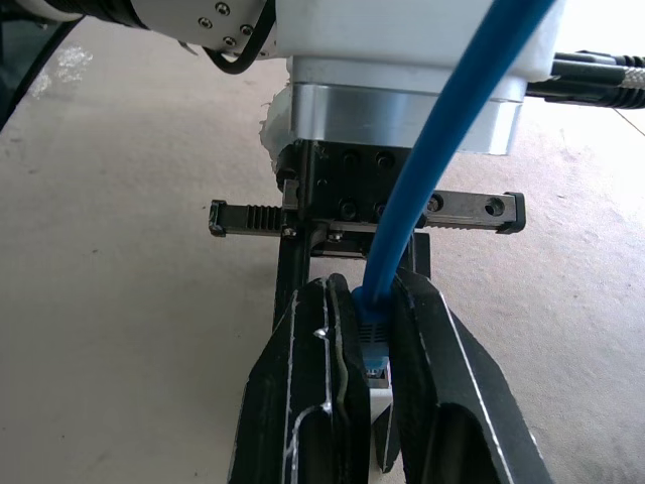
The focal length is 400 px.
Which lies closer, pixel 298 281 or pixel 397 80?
pixel 397 80

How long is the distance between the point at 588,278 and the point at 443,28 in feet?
0.483

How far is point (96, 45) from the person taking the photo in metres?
0.301

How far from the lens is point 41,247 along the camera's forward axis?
0.183 meters

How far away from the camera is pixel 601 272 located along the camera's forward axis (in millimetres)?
170

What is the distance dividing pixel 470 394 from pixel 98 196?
204 millimetres

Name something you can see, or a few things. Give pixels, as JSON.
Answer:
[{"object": "thin bright-blue cable", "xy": [443, 151]}]

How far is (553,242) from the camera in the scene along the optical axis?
0.180 m

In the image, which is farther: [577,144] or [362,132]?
[577,144]

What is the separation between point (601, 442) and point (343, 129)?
0.135m

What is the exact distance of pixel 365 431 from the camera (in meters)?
0.061

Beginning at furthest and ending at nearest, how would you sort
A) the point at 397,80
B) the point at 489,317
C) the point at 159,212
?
the point at 159,212, the point at 489,317, the point at 397,80

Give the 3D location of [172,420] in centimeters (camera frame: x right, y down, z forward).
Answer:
(-4.9, 6.1, 13.4)

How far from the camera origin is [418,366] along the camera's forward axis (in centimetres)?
6.2

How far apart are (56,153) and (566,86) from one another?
0.810ft

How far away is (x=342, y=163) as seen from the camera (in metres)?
0.114

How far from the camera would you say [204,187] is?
0.678ft

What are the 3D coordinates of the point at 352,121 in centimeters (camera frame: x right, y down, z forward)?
(0.7, -2.3, 7.7)
